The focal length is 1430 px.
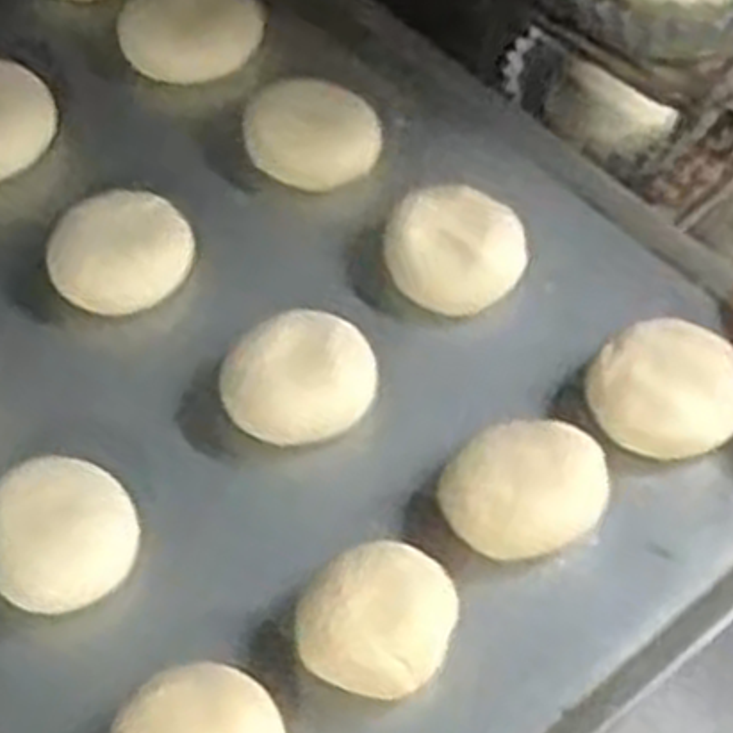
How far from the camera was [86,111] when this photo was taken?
23.73 inches

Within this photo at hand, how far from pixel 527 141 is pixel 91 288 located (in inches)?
7.26

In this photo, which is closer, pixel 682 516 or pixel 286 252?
pixel 682 516

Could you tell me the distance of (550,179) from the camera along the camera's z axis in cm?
57.6

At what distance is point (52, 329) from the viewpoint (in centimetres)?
53.9

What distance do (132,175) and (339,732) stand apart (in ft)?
0.817

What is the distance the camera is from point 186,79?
59.9 cm

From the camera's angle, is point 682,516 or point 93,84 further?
point 93,84

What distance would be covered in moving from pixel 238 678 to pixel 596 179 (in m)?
0.256

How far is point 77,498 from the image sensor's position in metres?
0.472

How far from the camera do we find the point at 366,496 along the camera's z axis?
0.494 m

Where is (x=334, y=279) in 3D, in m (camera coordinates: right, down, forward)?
(-0.012, -0.033, 0.549)

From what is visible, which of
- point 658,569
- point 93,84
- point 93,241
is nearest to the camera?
point 658,569

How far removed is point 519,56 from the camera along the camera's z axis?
27.40 inches

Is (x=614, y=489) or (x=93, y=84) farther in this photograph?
(x=93, y=84)

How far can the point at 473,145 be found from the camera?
58.2 cm

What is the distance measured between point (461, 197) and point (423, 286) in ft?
0.125

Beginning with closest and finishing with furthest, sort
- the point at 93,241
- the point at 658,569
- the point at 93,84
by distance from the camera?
1. the point at 658,569
2. the point at 93,241
3. the point at 93,84

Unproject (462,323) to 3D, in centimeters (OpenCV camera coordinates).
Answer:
(3.5, -1.5, 53.6)

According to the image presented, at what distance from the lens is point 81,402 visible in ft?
1.698

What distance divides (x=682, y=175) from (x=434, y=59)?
0.475 ft

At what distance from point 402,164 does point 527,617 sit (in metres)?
0.194

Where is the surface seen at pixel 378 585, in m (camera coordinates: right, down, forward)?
(0.004, 0.069, 0.445)
